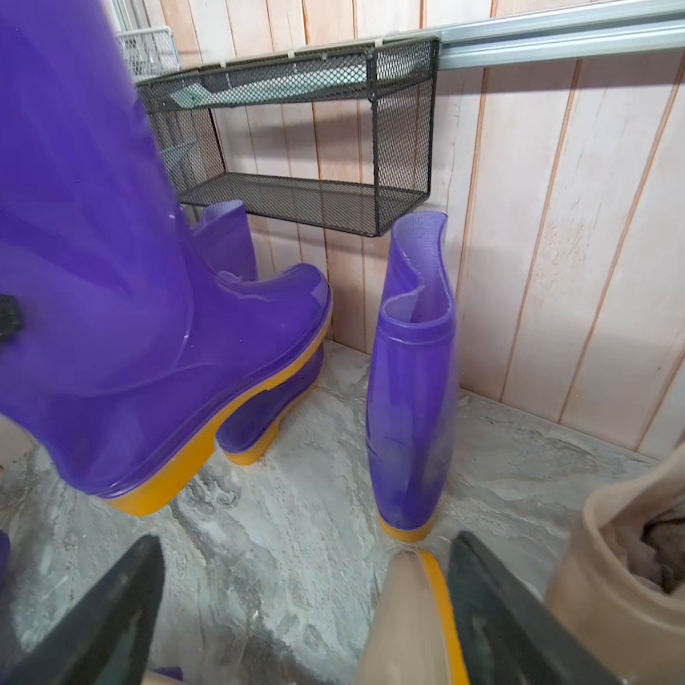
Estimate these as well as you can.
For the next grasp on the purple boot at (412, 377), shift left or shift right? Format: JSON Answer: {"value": "right"}
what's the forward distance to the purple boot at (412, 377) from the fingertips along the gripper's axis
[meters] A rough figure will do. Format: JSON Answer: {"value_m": 0.14}
